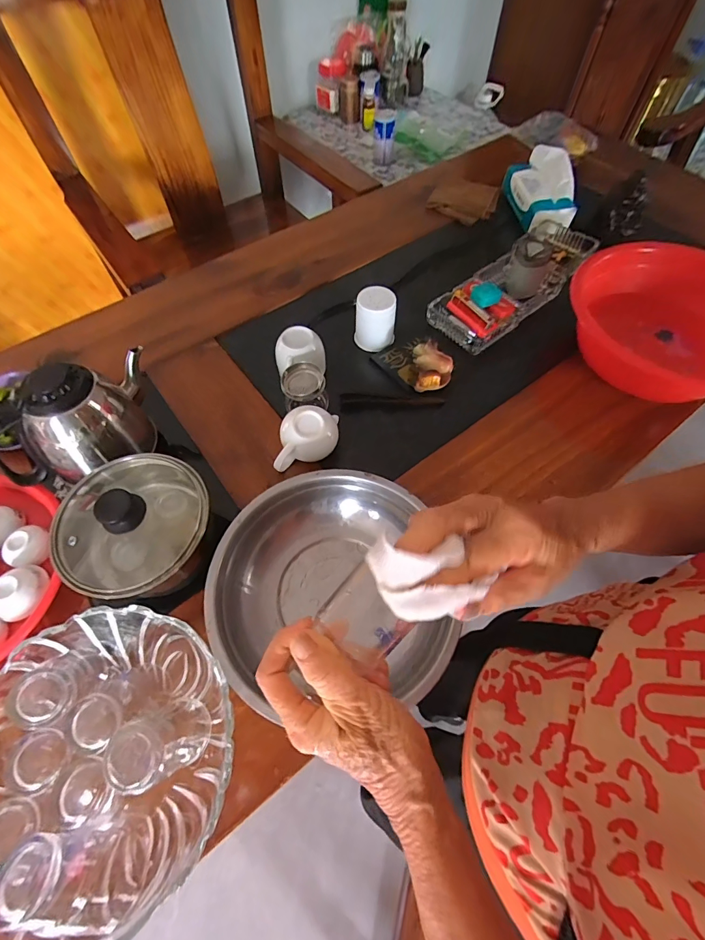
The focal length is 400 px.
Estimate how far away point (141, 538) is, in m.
0.394
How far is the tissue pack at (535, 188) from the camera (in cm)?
81.7
